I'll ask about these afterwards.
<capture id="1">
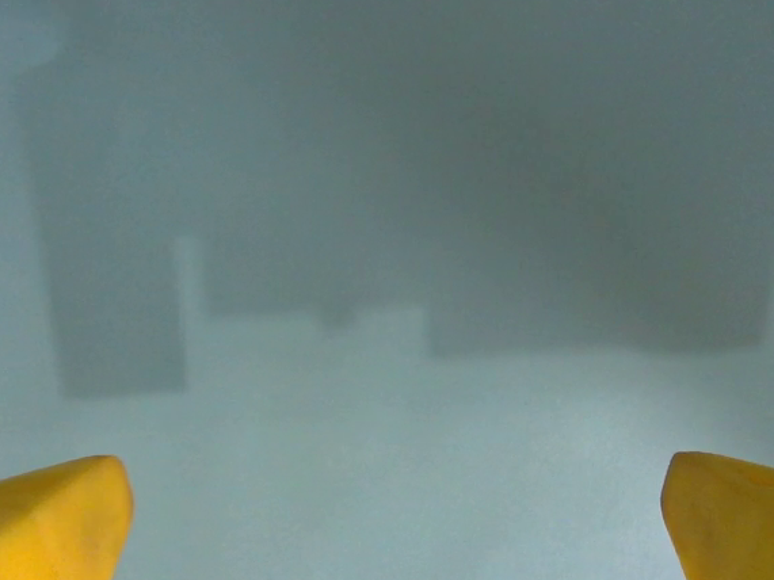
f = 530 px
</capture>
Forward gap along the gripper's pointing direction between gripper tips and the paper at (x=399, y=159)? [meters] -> About 0.040 m.
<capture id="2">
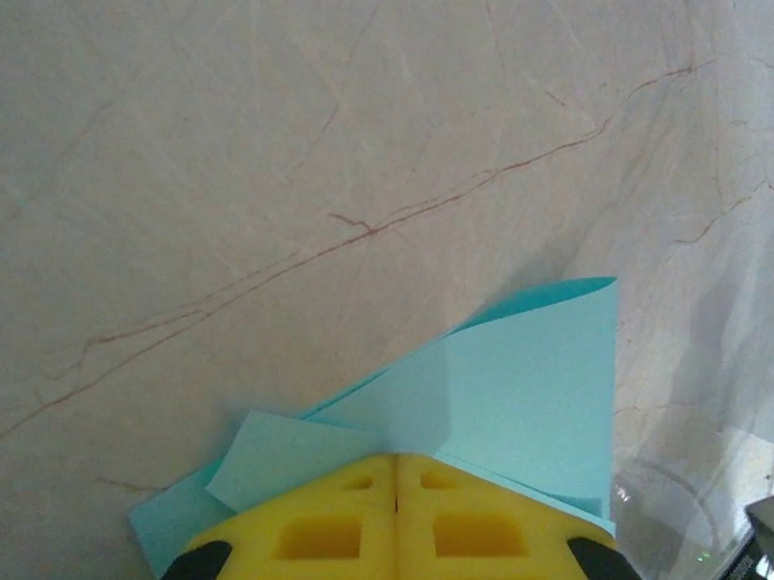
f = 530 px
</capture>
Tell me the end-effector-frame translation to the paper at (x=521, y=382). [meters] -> Right 0.025 m / up 0.009 m / forward 0.017 m.
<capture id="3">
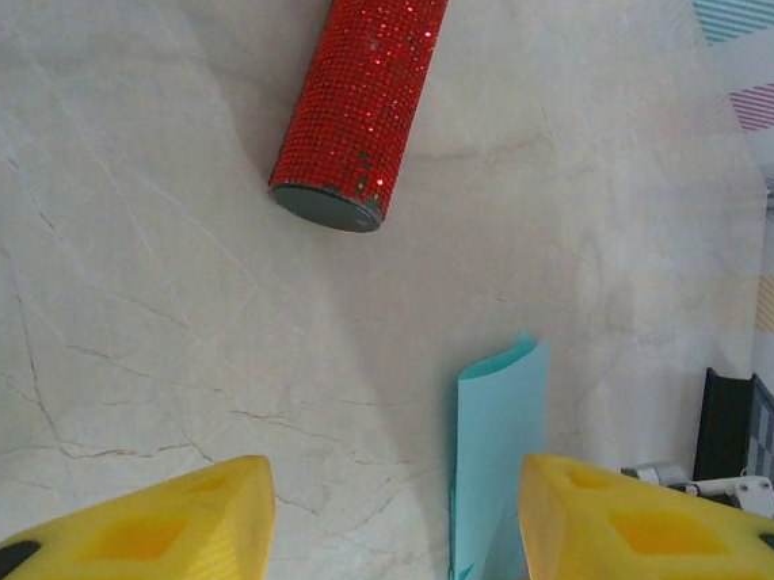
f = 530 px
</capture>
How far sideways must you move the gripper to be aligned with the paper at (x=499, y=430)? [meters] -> Right 0.057 m.
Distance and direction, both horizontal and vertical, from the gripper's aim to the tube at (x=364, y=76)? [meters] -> Left 0.009 m / up 0.057 m.
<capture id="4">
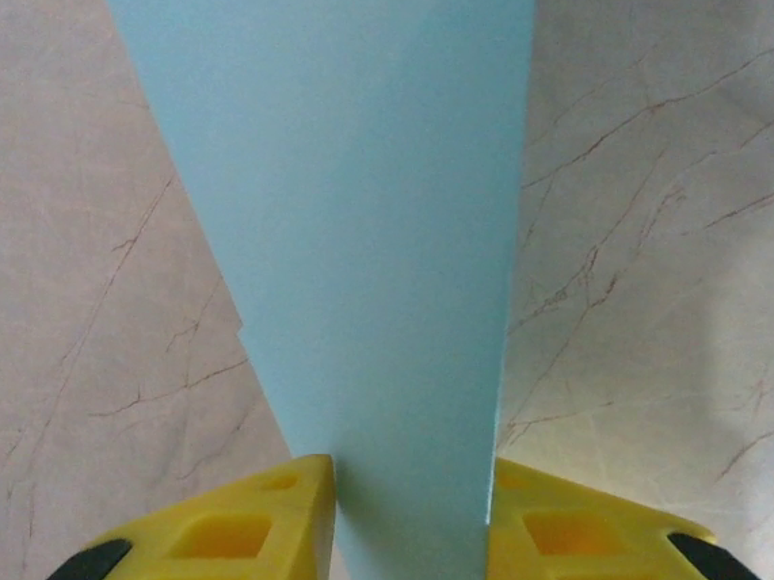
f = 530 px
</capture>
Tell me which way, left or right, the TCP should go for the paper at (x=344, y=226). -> Left.
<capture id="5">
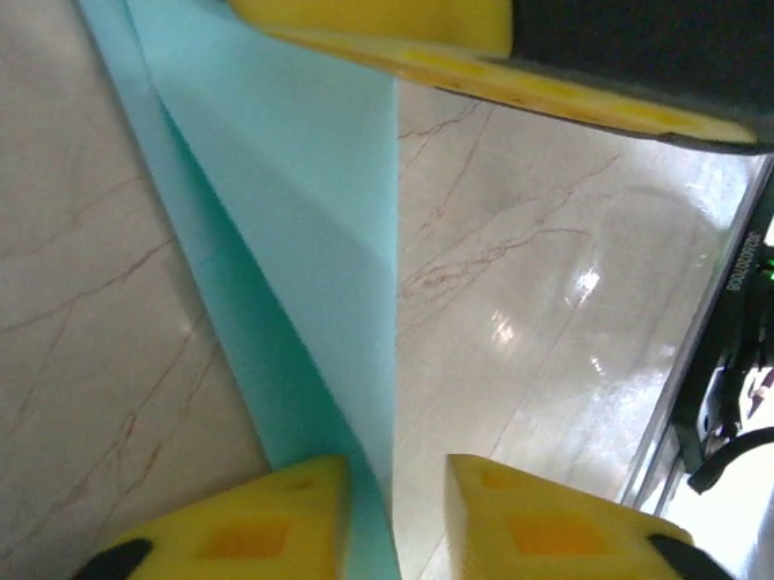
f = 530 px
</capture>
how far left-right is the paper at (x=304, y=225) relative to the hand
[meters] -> Left 0.014 m.
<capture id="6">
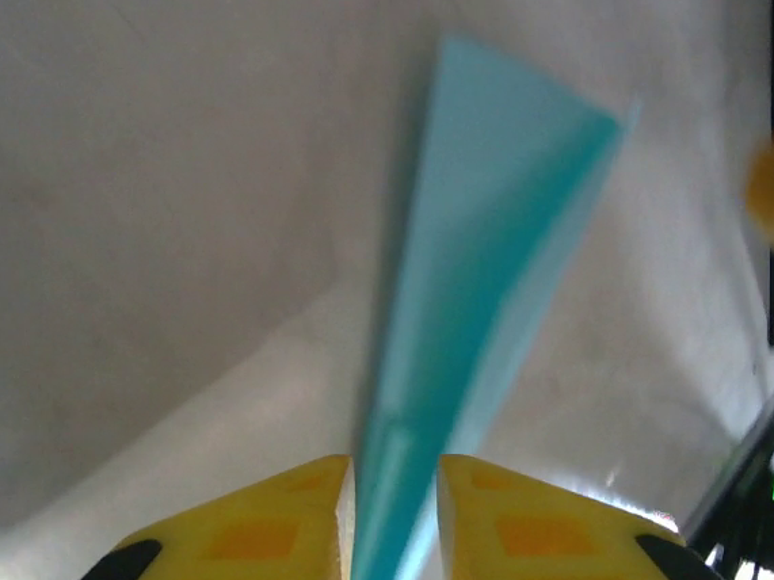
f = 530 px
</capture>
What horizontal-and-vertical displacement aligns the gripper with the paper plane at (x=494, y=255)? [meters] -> Right 0.032 m / up 0.007 m.
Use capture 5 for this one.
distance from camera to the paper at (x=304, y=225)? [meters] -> About 0.081 m.
